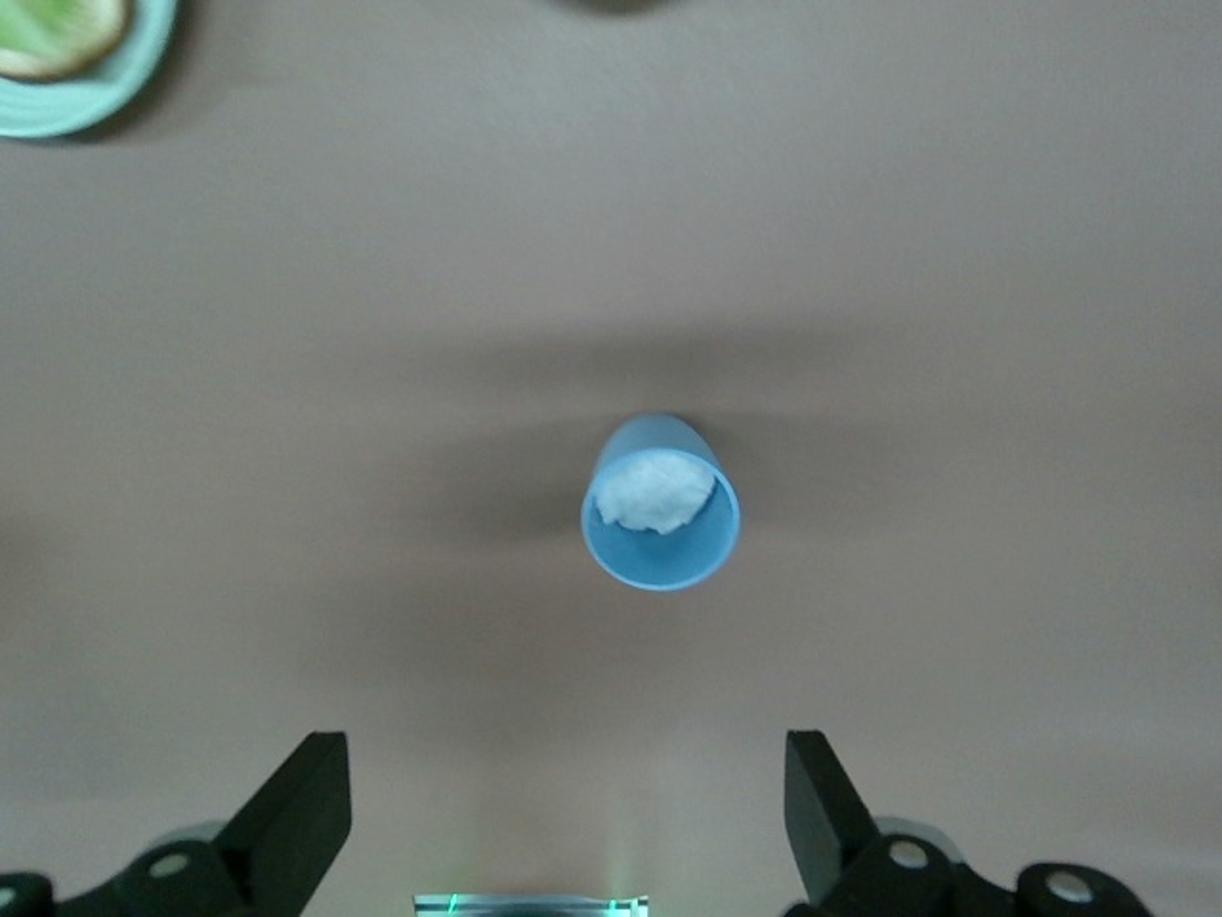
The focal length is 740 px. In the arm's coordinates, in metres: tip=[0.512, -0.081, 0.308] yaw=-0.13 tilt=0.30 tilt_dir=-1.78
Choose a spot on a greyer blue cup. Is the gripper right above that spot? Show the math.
Greyer blue cup: pixel (659, 505)
Where the gripper would land: (609, 377)
Error right in the picture ≈ 0.029 m
Error up in the picture ≈ -0.072 m
Picture right, in the arm's axes = (cos(yaw), sin(yaw)) = (cos(-0.13), sin(-0.13)) = (0.992, -0.130)
Picture up, in the arm's axes = (-sin(yaw), cos(yaw)) = (0.130, 0.992)
Move = error right × picture right + error up × picture up = 0.029 × (0.992, -0.130) + (-0.072) × (0.130, 0.992) = (0.019, -0.075) m
Target = tip + move = (0.512, -0.081) + (0.019, -0.075) = (0.531, -0.156) m
Distance to move = √(0.019² + (-0.075)²) = 0.077 m
Lined up (within 0.02 m)? 0.077 ≥ 0.02, so no
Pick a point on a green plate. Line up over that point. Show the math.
Green plate: pixel (79, 85)
Where the gripper would land: (609, 377)
Error right in the picture ≈ -0.274 m
Error up in the picture ≈ 0.166 m
Picture right, in the arm's axes = (cos(yaw), sin(yaw)) = (cos(-0.13), sin(-0.13)) = (0.992, -0.130)
Picture up, in the arm's axes = (-sin(yaw), cos(yaw)) = (0.130, 0.992)
Move = error right × picture right + error up × picture up = -0.274 × (0.992, -0.130) + 0.166 × (0.130, 0.992) = (-0.250, 0.200) m
Target = tip + move = (0.512, -0.081) + (-0.250, 0.200) = (0.262, 0.119) m
Distance to move = √((-0.250)² + 0.200²) = 0.320 m
Lined up before the move (within 0.02 m)? 0.320 ≥ 0.02, so no
